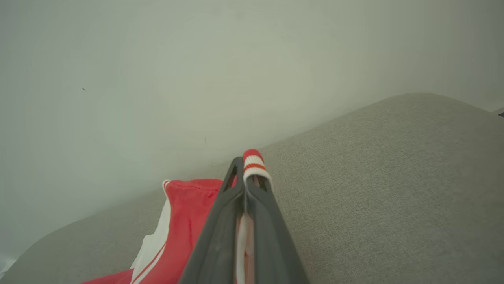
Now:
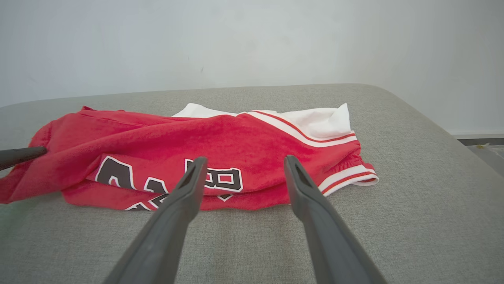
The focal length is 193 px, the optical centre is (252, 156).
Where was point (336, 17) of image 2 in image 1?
[333, 29]
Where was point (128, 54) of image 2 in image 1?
[129, 153]
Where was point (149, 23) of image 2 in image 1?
[137, 119]
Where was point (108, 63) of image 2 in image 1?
[115, 167]
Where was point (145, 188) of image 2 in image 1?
out of view
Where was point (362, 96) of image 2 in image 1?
[414, 127]
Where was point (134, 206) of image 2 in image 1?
out of view
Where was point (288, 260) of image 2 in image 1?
out of view
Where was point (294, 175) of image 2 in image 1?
moved
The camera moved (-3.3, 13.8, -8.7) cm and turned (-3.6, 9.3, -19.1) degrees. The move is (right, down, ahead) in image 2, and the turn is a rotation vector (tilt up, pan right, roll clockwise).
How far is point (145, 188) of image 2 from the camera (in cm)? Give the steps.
Same point in image 1: out of view, so can't triangulate
Depth by eye ≈ 19.5 cm
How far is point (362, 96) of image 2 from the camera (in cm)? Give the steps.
Same point in image 1: (414, 127)
Lens distortion: small
With the camera's turn undone = (414, 127) rotated by (3.6, -9.3, 19.1) degrees = (370, 163)
Disparity in y = 163 - 96 = 67 px
Pixels from centre = 163 - 156 = 7 px
Depth = (focal length · move down - pixels from centre · move ahead) / disparity = (193 · 13.8 - 7 · (-8.7)) / 67 = (2663.4 - (-60.9)) / 67 = 2724.3 / 67 = 40.7 cm
